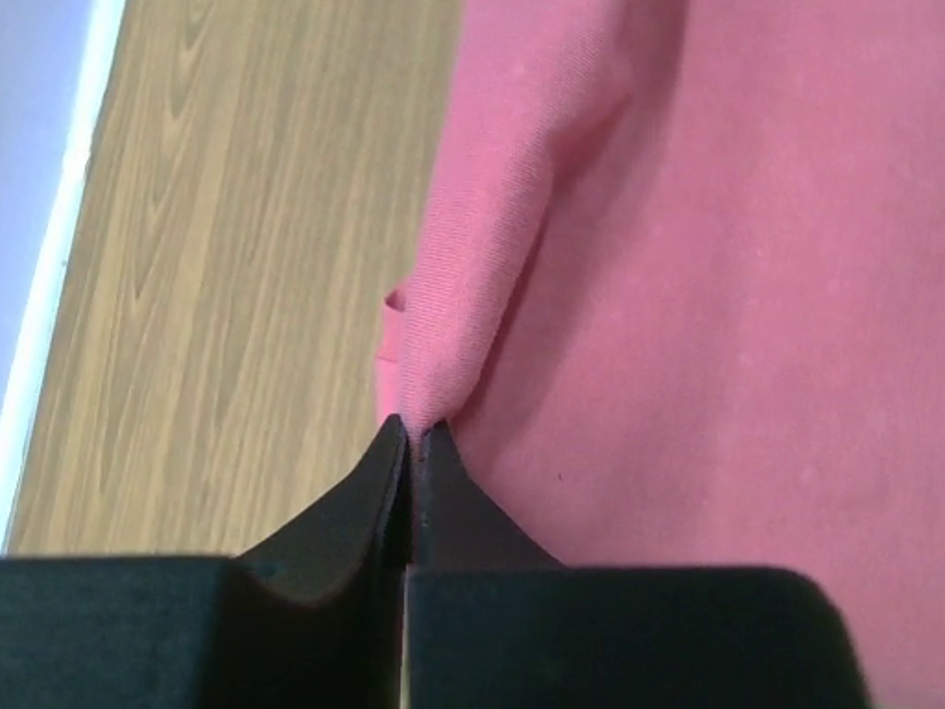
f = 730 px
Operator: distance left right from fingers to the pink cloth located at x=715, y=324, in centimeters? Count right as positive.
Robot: 8.0
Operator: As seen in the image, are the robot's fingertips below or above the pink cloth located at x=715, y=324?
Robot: below
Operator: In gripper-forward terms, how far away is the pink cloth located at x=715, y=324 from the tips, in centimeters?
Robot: 5.1
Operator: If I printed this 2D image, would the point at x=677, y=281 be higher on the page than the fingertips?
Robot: yes
